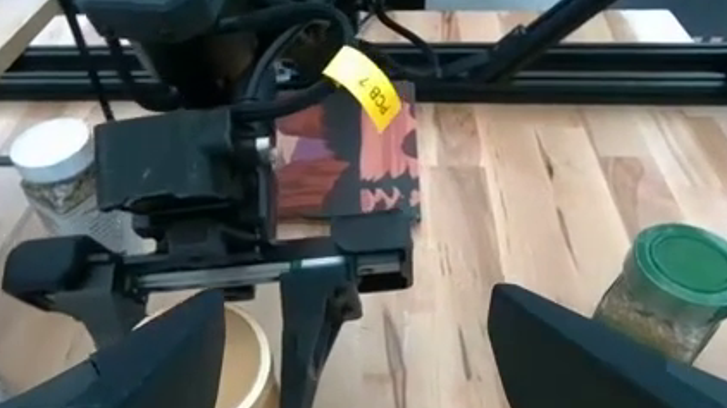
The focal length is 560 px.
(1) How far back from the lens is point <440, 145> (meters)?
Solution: 0.466
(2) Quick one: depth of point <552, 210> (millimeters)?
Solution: 413
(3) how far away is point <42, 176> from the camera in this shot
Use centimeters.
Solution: 28.6
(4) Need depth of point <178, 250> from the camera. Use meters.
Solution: 0.234
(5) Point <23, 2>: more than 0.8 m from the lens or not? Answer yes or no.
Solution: No
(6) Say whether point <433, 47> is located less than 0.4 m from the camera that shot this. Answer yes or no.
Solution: No
